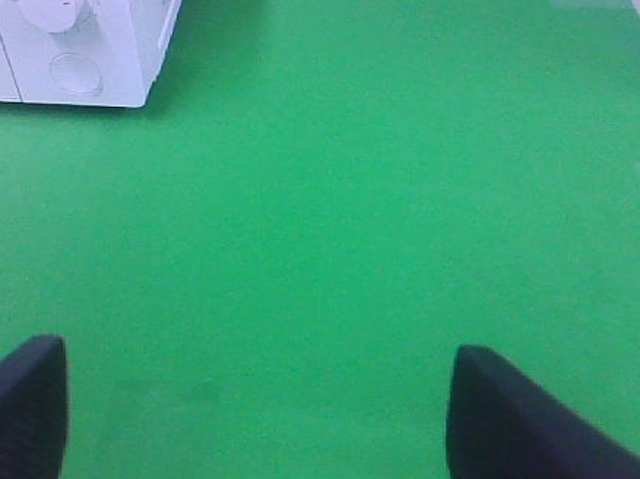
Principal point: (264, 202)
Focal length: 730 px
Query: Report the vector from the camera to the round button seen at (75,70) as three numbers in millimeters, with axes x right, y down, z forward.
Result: [-131, -90, 505]
